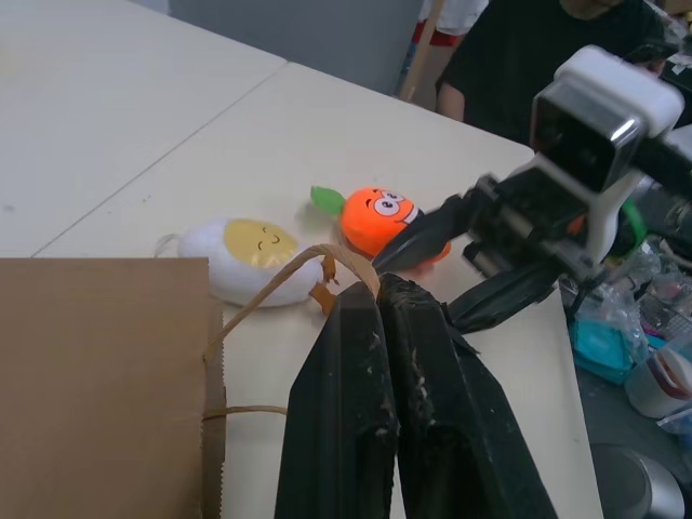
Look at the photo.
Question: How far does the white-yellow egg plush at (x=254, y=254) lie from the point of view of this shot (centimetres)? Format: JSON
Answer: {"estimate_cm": 26.9}

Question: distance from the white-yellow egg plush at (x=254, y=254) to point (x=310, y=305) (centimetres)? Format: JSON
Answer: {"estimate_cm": 6.2}

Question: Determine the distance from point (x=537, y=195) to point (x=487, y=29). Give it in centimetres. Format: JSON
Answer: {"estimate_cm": 86.5}

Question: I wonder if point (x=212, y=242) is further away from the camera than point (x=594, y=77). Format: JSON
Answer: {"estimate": true}

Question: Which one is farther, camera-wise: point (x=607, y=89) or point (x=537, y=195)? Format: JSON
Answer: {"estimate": "point (x=537, y=195)"}

